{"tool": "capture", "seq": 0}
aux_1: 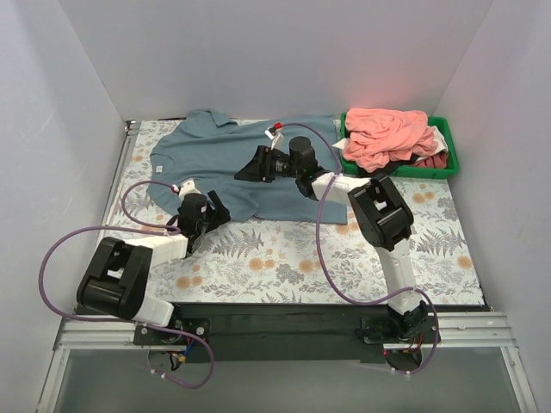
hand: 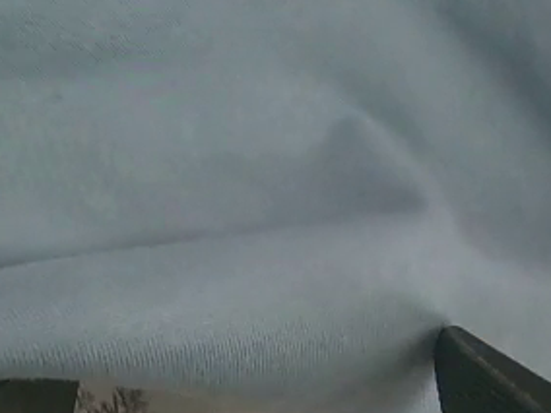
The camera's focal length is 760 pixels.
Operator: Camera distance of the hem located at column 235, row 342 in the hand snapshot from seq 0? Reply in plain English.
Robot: 12.6 cm.
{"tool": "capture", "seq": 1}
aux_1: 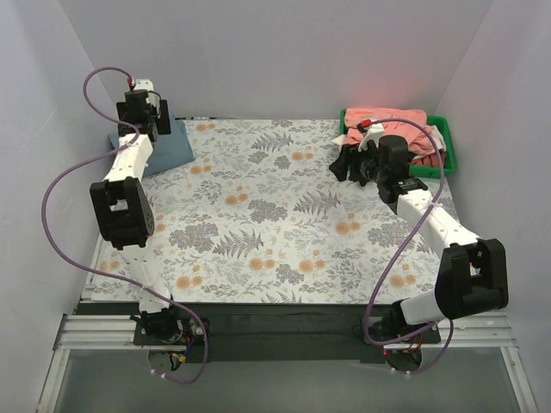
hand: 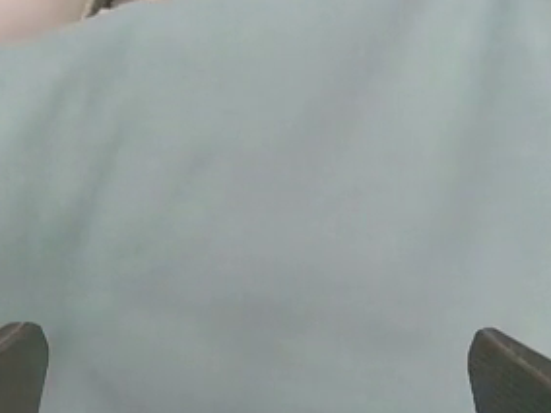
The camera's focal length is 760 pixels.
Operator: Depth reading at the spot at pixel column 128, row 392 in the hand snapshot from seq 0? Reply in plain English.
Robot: Looks like 15.6 cm.
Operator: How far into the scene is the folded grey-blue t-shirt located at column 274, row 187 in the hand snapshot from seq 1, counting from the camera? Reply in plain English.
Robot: Somewhere near 31.5 cm.
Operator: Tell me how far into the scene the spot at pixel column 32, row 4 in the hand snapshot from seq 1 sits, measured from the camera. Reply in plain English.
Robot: I'd say 36.8 cm.
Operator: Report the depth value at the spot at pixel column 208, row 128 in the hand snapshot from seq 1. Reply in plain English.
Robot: That's 31.9 cm.
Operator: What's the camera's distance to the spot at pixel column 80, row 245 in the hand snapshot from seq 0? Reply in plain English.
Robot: It's about 14.7 cm away.
